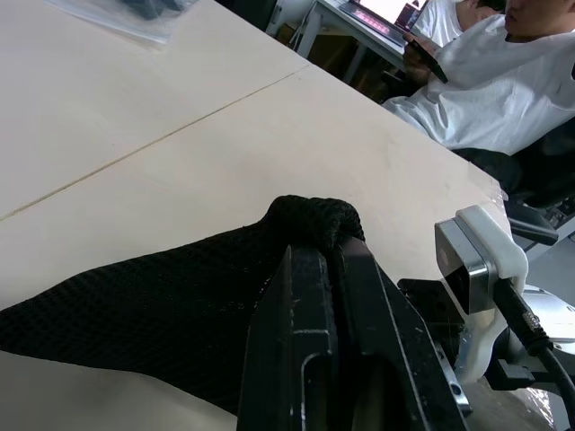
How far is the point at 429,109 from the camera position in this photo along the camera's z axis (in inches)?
38.29

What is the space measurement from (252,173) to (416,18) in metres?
1.442

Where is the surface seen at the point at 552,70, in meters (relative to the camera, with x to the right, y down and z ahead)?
(0.634, -0.350, 0.856)

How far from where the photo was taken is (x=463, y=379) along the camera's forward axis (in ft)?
0.591

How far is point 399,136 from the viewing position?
57.5 centimetres

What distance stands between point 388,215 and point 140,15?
412 mm

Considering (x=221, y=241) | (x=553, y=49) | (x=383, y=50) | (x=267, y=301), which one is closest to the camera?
(x=267, y=301)

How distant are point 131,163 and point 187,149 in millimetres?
57

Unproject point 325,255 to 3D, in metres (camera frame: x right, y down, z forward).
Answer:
(0.008, 0.009, 0.080)

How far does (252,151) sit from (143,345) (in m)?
0.268

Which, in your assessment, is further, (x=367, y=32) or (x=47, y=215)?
(x=367, y=32)

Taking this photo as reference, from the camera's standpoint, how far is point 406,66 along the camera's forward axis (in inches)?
43.94

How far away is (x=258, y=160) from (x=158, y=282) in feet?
0.838

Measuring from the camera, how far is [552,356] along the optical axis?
12.3cm

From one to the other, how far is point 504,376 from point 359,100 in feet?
1.739

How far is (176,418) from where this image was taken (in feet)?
0.540

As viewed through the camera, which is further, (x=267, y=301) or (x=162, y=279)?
(x=162, y=279)

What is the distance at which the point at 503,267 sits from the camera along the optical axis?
139 millimetres

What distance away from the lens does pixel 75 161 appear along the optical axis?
25.8 centimetres

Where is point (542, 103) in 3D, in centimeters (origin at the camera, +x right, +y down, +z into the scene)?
(62.6, -27.6, 87.7)

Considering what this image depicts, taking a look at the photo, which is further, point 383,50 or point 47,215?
point 383,50

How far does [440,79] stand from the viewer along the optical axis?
1001mm

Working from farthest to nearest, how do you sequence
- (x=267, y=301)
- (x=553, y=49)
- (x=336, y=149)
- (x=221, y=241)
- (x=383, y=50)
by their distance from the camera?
(x=383, y=50), (x=553, y=49), (x=336, y=149), (x=221, y=241), (x=267, y=301)
